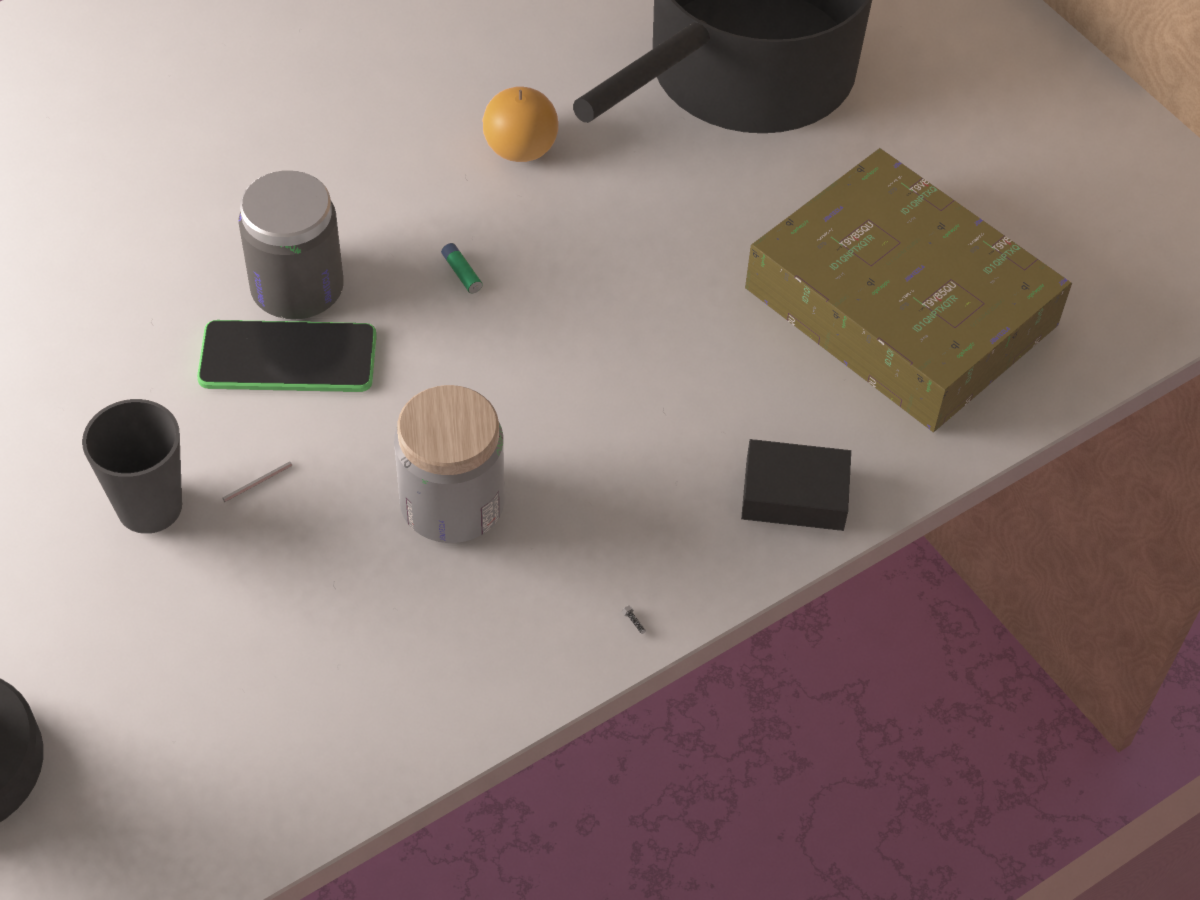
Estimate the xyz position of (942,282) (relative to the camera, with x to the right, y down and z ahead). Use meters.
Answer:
(0.284, -0.139, 1.686)

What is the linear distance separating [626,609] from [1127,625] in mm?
1004

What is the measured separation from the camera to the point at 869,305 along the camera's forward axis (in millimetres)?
1669

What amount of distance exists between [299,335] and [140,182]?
237mm

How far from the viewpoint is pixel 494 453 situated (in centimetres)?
153.2

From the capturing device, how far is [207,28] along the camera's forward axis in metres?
1.921

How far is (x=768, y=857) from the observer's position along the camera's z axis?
241.2 cm

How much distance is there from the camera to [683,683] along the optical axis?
254.6cm

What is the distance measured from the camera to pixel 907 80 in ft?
6.258

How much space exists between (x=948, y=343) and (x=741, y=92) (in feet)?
1.083

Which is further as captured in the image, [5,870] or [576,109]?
[576,109]

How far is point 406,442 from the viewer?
59.64 inches

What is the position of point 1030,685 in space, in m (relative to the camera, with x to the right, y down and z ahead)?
(0.542, 0.297, 2.559)

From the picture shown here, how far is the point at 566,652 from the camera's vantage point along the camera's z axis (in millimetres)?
1536

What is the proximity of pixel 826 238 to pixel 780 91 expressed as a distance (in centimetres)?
18.1

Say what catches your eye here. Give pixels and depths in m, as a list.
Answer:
- battery [461, 268]: 1.738 m

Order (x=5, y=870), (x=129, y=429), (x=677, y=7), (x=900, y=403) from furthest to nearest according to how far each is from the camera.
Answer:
(x=677, y=7)
(x=900, y=403)
(x=129, y=429)
(x=5, y=870)

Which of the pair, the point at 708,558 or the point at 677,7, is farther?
the point at 677,7
